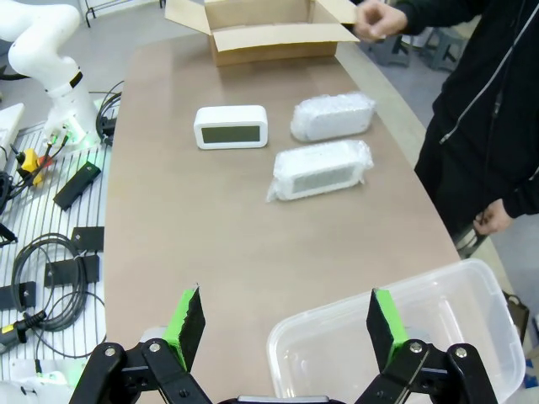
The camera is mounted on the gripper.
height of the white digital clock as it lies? approximately 7 cm
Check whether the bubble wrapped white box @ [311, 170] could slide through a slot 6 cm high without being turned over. no
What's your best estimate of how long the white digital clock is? approximately 13 cm
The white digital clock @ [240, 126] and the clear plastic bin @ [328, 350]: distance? approximately 40 cm
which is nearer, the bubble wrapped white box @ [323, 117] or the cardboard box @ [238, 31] the bubble wrapped white box
